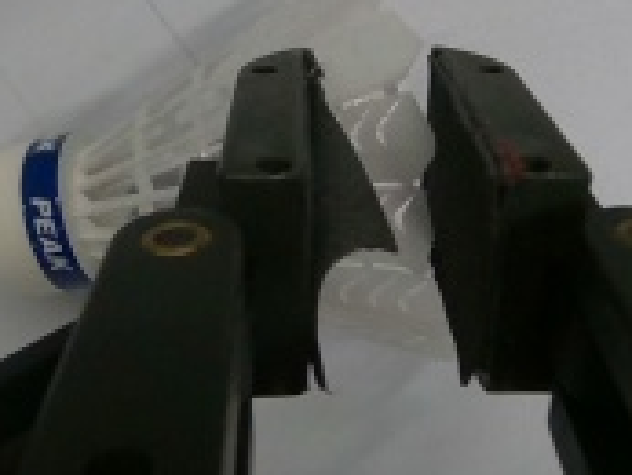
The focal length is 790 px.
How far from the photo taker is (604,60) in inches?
6.31

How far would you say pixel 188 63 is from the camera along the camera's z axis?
0.495 ft

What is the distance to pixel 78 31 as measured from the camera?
149 millimetres

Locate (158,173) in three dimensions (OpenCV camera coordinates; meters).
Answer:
(-0.022, -0.009, 0.109)

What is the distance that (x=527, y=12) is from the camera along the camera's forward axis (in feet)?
0.523

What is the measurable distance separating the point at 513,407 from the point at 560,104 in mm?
61

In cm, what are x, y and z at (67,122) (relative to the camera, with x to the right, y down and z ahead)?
(-4.6, -2.2, 14.7)

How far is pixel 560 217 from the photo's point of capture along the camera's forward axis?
80 mm

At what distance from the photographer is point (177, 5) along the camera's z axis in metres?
0.152

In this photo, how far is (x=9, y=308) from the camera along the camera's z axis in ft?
0.469

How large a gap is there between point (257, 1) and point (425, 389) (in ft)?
0.268

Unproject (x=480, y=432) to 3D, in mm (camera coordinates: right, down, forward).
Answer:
(31, 36, 150)

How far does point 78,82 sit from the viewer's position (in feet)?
0.485

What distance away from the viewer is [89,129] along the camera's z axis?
147mm
